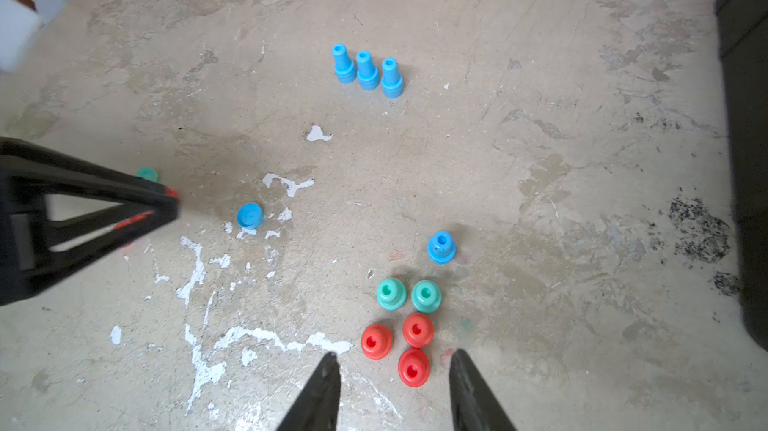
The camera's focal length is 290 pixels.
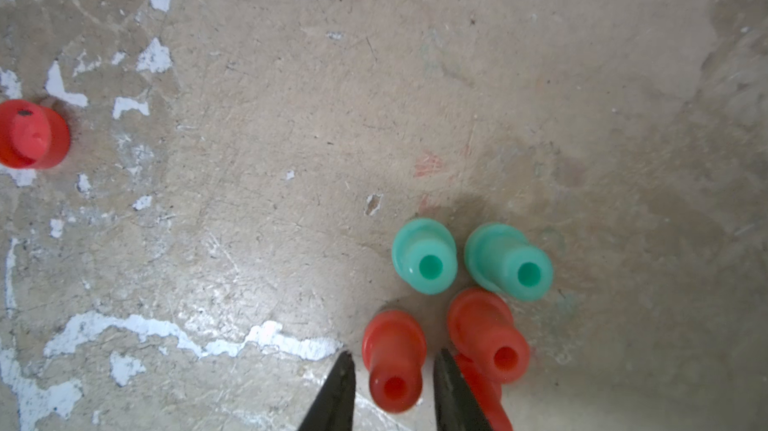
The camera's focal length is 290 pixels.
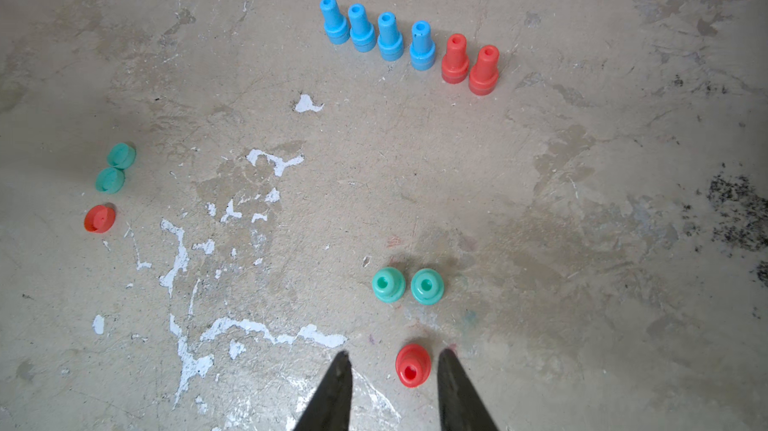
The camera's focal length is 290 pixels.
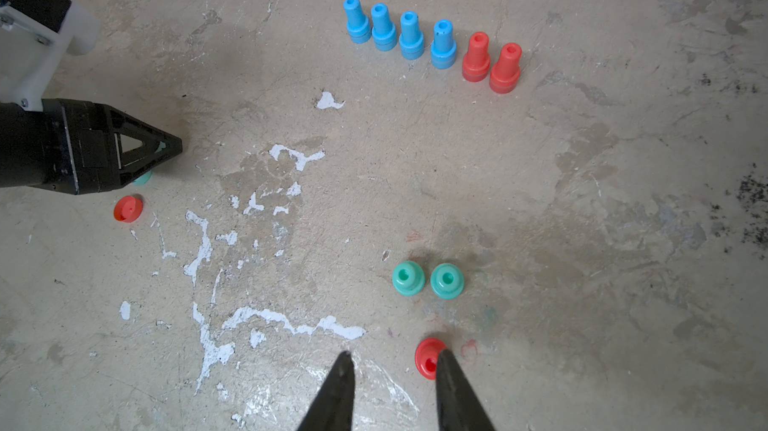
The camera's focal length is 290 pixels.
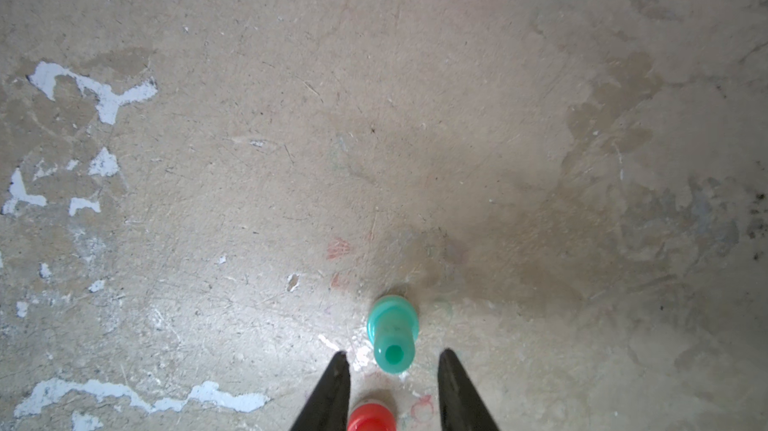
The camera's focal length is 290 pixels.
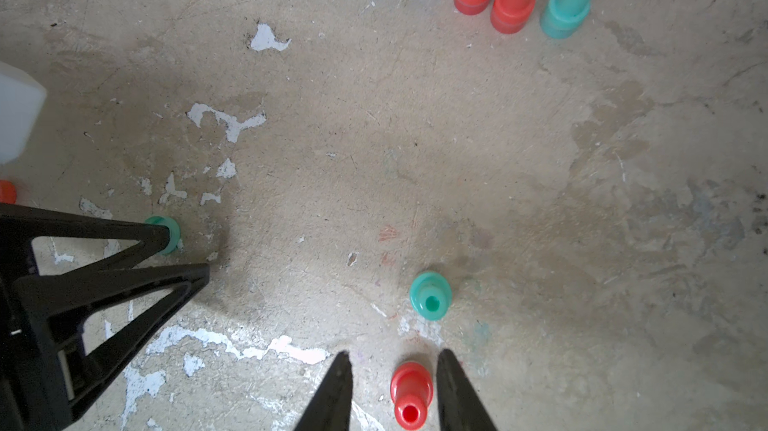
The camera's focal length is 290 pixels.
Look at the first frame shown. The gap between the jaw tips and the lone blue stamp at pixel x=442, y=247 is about 6.4 inches.
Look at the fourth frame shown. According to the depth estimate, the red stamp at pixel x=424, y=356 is 7.5 inches from the camera.
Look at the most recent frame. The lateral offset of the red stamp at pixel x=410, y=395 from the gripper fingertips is 0.3 inches to the right.
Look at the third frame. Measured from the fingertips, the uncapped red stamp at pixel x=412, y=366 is 4.3 inches away.
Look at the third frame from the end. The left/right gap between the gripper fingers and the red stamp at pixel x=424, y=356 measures 0.8 inches to the right.
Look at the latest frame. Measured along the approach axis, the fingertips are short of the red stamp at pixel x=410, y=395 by 1.2 inches.
